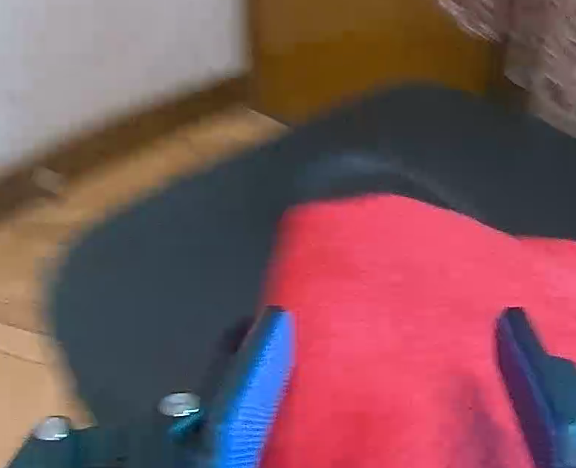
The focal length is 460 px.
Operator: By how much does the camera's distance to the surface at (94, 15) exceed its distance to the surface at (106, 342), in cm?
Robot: Just about 72.2 cm.
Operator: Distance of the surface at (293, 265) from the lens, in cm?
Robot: Approximately 17.2 cm.
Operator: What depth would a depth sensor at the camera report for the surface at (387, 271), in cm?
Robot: Looks like 16.3 cm.
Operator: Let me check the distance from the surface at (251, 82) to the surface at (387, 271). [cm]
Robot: They're about 140.3 cm apart.
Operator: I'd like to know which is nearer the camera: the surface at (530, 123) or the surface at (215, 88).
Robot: Closer: the surface at (530, 123)
